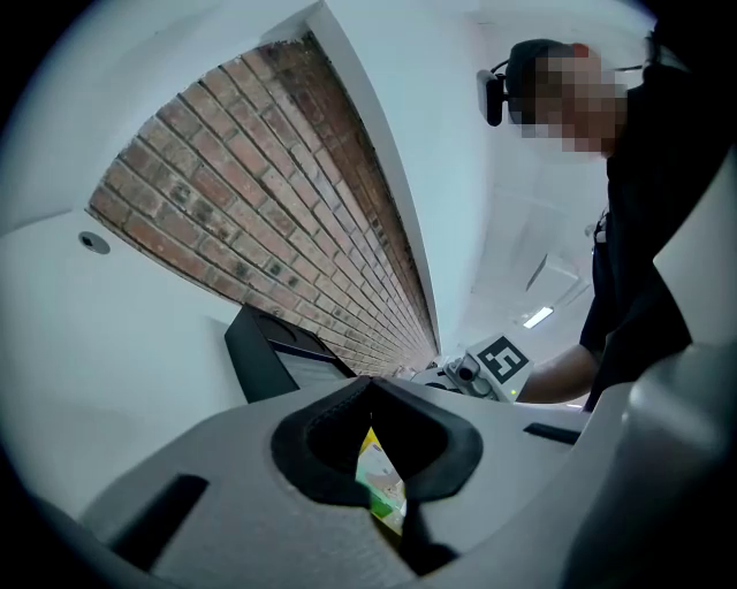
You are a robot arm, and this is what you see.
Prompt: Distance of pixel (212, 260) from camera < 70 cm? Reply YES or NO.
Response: YES

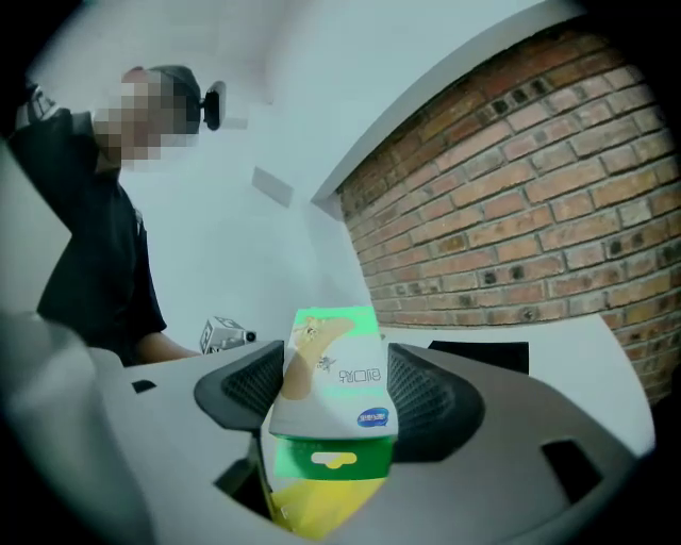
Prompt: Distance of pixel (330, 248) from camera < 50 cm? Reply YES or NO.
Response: NO

